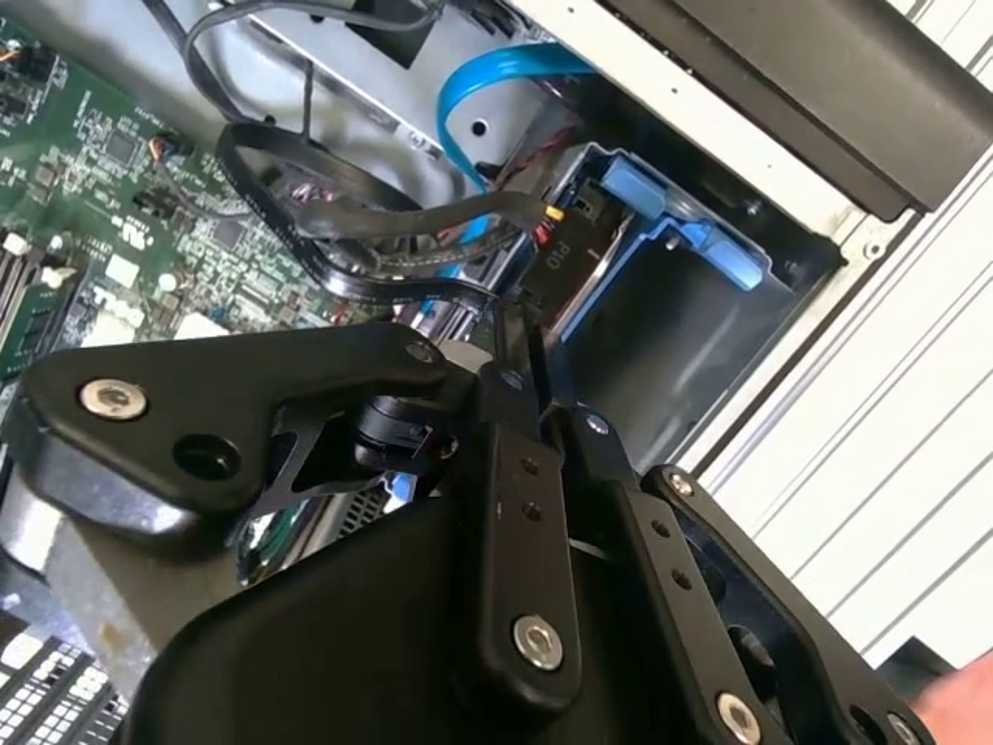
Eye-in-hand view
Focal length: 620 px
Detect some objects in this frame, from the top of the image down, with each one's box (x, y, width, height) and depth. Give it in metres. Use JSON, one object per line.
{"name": "green circuit board", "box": [0, 19, 368, 364], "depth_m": 0.298}
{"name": "blue plastic drive bracket", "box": [602, 155, 65, 65], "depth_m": 0.151}
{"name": "blue plastic drive bracket", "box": [680, 222, 85, 70], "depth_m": 0.154}

